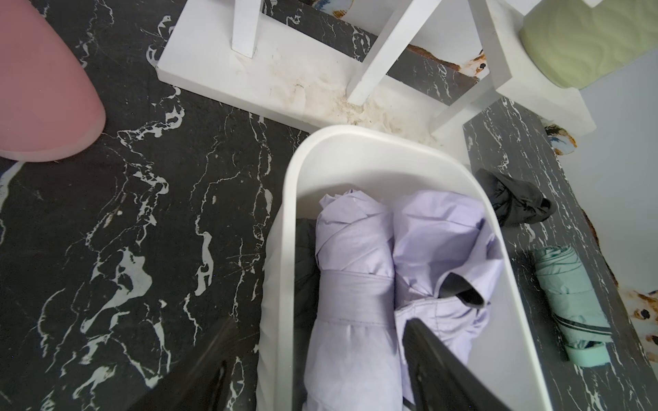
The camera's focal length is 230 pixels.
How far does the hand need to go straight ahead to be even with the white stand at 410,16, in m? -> Roughly 0.216 metres.
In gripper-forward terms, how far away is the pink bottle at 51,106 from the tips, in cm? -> The pink bottle at 51,106 is 10.4 centimetres ahead.
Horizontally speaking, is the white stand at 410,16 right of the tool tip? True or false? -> True
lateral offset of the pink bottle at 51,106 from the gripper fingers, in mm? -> It's 184 millimetres left.
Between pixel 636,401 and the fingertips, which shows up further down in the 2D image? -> Pixel 636,401 is further down in the 2D image.
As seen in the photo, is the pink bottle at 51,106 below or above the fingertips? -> In the photo, the pink bottle at 51,106 is above the fingertips.
